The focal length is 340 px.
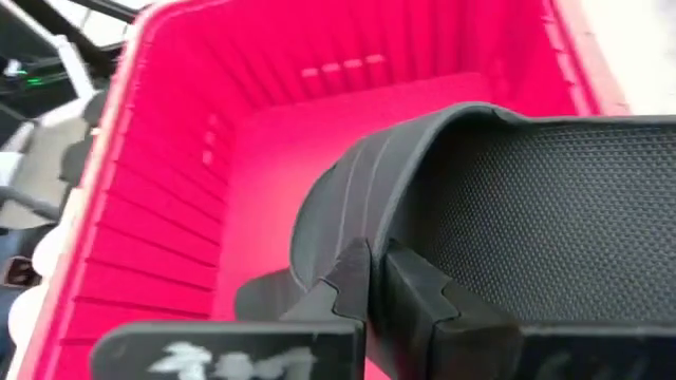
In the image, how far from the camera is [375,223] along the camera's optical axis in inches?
4.03

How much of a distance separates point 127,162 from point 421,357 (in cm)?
36.6

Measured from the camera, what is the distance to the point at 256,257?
0.461 m

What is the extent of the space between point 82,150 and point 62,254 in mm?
353

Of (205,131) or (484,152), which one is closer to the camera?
(484,152)

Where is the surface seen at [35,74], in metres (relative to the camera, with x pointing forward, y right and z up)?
(0.747, -0.666, 0.260)

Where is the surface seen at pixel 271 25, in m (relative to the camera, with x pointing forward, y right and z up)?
(0.419, -0.082, 0.204)

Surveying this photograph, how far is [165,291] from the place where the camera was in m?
0.382

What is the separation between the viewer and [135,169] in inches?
13.91

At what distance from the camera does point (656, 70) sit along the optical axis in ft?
1.449

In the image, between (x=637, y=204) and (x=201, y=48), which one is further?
(x=201, y=48)

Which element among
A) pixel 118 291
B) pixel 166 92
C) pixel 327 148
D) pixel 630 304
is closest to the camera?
pixel 630 304

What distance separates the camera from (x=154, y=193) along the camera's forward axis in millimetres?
376

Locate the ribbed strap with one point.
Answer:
(343, 211)

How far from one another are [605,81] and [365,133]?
30.3 cm

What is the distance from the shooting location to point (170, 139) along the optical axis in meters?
0.410

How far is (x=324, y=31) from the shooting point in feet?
1.402

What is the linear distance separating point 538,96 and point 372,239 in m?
0.280
